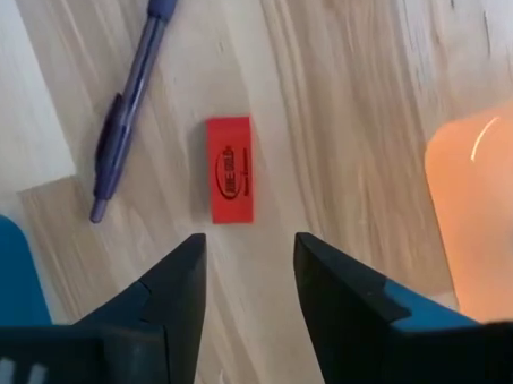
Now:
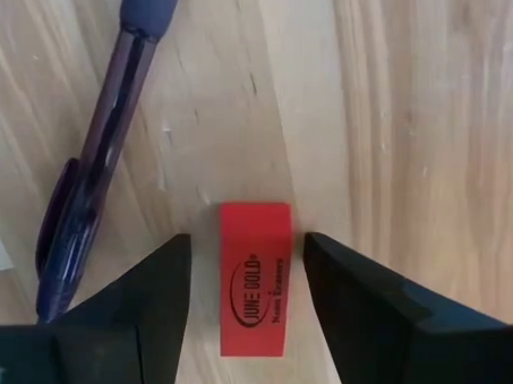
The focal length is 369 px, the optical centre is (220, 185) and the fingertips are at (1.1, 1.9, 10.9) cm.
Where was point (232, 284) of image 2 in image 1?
[217, 168]
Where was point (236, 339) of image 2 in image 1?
[222, 209]
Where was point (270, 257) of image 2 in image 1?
[239, 147]
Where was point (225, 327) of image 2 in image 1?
[214, 200]
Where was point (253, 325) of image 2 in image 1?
[232, 198]
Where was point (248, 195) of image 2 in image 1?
[223, 113]
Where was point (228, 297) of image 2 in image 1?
[214, 177]
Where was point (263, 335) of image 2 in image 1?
[239, 205]
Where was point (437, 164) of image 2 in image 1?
[333, 86]
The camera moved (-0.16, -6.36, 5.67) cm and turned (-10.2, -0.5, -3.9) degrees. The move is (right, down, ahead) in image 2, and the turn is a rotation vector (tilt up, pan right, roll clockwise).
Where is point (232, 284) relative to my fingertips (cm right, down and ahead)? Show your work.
Same point in image 1: (217, 168)
Lens distortion: small
Corrected for the turn = (217, 168) rotated by (10.2, 0.5, 3.9) degrees = (224, 101)
Parallax in y = 101 - 284 = -183 px
Pixels from centre = 101 - 185 = -84 px
Depth = (focal length · move down - pixels from centre · move ahead) / parallax = (369 · (-6.36) - (-84) · 5.67) / (-183) = (-2346.84 - (-476.28)) / (-183) = -1870.56 / (-183) = 10.2 cm
Right of the camera = (x - centre x) · depth / focal length = (232 - 220) · 10.2 / 369 = 0.3 cm
Down from the camera = (y - centre y) · depth / focal length = (284 - 185) · 10.2 / 369 = 2.7 cm
Offset = (right, down, depth) - fingertips = (0.3, 2.7, 10.2) - (1.1, 1.9, 10.9) = (-0.8, 0.8, -0.7) cm
Between the fingers? yes
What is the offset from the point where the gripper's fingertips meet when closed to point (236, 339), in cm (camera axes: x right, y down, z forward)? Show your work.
Same point in image 1: (222, 209)
Lens distortion: small
Corrected for the turn = (222, 209) rotated by (10.2, 0.5, 3.9) degrees = (226, 143)
Parallax in y = 143 - 339 = -196 px
Pixels from centre = 143 - 185 = -42 px
Depth = (focal length · move down - pixels from centre · move ahead) / parallax = (369 · (-6.36) - (-42) · 5.67) / (-196) = (-2346.84 - (-238.14)) / (-196) = -2108.7 / (-196) = 10.8 cm
Right of the camera = (x - centre x) · depth / focal length = (236 - 220) · 10.8 / 369 = 0.5 cm
Down from the camera = (y - centre y) · depth / focal length = (339 - 185) · 10.8 / 369 = 4.5 cm
Offset = (right, down, depth) - fingertips = (0.5, 4.5, 10.8) - (1.1, 1.9, 10.9) = (-0.6, 2.6, -0.1) cm
Between the fingers? no
